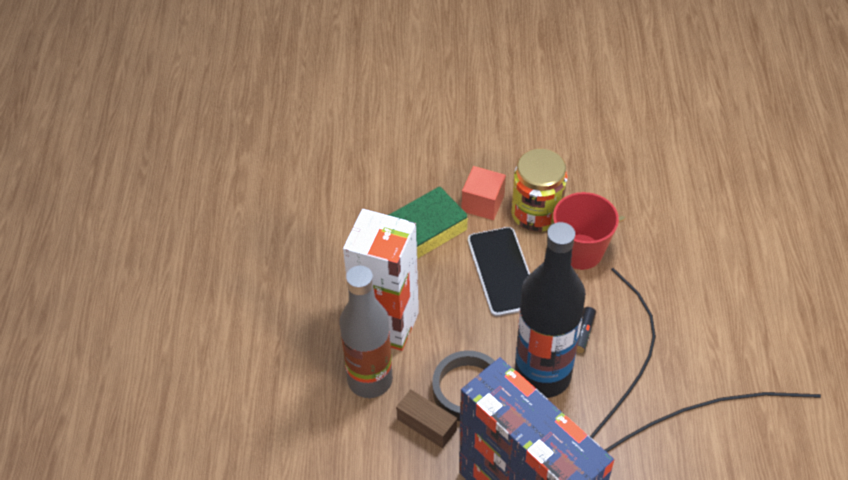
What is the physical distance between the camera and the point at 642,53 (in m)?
1.86

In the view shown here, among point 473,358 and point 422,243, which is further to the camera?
point 422,243

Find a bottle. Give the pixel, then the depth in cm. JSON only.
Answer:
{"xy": [365, 337], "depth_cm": 137.2}

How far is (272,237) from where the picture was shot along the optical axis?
5.404ft

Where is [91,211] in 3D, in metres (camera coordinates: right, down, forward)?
(-0.489, -0.042, 1.682)

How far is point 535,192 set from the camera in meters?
1.57

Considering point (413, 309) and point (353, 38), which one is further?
point (353, 38)

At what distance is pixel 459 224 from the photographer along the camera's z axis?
1.62 meters

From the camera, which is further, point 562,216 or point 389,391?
point 562,216

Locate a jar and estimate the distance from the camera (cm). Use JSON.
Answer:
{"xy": [538, 188], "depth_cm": 156.7}

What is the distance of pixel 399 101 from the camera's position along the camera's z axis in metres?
1.81

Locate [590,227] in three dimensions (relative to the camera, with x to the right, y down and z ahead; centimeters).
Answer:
(23.6, -1.8, 162.3)

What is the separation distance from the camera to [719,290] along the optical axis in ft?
5.18

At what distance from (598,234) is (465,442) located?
0.42m

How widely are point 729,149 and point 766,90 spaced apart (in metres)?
0.15

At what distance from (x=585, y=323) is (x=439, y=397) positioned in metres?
0.23

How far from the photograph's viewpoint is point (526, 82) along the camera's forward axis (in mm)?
1829

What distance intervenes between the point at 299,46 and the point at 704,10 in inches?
26.85

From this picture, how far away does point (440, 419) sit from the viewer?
1.43 meters
